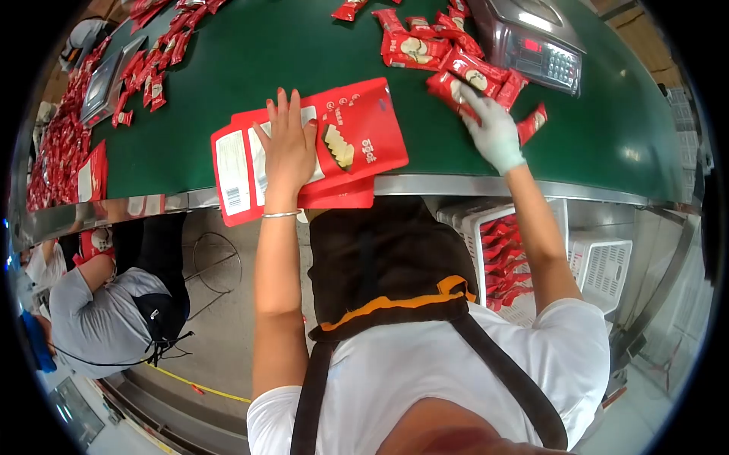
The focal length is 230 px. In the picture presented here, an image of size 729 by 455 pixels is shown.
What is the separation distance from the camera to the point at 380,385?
7.88 inches

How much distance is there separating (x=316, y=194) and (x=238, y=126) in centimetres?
22.3

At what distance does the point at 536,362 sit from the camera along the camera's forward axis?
15.1 centimetres

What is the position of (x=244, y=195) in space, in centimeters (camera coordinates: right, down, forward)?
(-22.8, -6.0, 40.2)

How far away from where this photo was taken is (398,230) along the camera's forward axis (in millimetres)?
501

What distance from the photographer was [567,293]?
23.9cm

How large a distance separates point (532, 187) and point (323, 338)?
401 mm

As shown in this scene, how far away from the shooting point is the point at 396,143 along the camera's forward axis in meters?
0.332

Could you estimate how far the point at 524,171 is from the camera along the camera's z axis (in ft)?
1.041

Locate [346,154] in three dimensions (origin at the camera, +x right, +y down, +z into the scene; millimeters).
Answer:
(-26, -111, 343)

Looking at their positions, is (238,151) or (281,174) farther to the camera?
(238,151)

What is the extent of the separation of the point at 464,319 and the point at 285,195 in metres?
0.288

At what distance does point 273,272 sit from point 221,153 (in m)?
0.276

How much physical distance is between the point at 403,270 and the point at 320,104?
0.361m

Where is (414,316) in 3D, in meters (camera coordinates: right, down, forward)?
(0.064, 0.111, 0.272)

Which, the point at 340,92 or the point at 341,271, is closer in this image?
the point at 340,92

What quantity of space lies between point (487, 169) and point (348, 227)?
12.63 inches

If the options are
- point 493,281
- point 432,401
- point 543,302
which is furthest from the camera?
point 493,281

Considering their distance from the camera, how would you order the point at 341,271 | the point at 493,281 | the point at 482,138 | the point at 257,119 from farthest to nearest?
the point at 493,281 → the point at 341,271 → the point at 257,119 → the point at 482,138

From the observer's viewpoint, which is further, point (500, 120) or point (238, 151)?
point (238, 151)

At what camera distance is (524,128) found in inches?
14.58

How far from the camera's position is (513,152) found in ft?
1.042

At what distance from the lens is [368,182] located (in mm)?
406
